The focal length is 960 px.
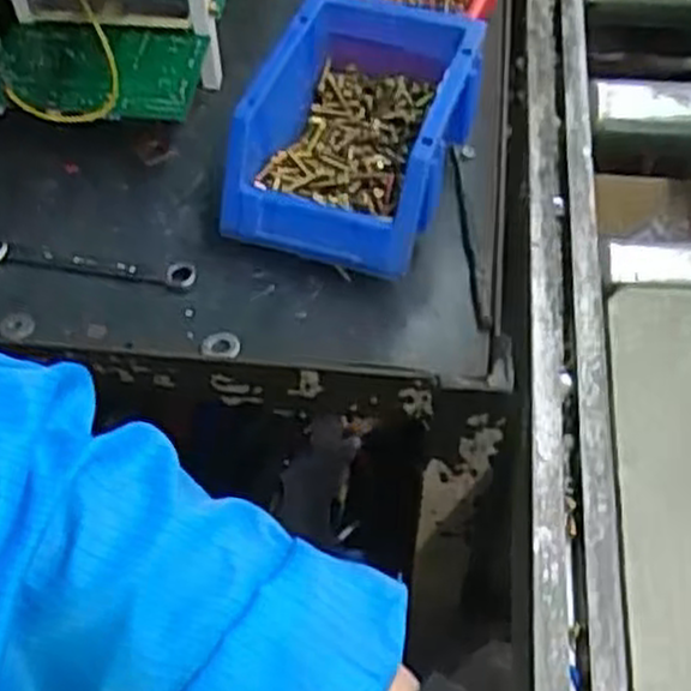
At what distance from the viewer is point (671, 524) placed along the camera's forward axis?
446 mm

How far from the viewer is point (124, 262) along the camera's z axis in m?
0.538

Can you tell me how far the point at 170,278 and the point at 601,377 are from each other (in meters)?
0.238

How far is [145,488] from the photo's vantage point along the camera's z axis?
323mm

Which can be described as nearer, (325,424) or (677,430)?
(677,430)

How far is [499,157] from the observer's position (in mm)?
611

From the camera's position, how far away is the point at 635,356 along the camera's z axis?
0.506 metres

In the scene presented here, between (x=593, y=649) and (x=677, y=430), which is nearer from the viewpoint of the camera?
(x=593, y=649)

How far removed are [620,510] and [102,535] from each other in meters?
0.258

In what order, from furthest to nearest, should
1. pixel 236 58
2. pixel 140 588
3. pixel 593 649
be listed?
1. pixel 236 58
2. pixel 593 649
3. pixel 140 588

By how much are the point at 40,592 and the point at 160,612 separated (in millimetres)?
40

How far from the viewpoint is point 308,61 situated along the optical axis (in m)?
0.564

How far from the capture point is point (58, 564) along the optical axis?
305mm

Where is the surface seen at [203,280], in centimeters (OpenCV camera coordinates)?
(-7.7, -3.5, 52.7)

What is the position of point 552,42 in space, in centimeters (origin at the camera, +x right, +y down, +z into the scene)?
(14.6, -21.2, 68.3)

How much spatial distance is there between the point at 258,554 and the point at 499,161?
1.185ft

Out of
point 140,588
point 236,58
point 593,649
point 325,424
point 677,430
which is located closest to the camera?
point 140,588

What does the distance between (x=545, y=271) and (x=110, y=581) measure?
1.076 feet

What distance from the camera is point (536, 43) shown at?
66.9 centimetres

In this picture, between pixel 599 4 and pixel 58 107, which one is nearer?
pixel 58 107

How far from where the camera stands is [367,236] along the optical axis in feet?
1.638

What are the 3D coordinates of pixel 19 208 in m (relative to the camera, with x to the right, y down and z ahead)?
(-0.190, -0.079, 0.567)

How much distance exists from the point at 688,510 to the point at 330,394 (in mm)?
186
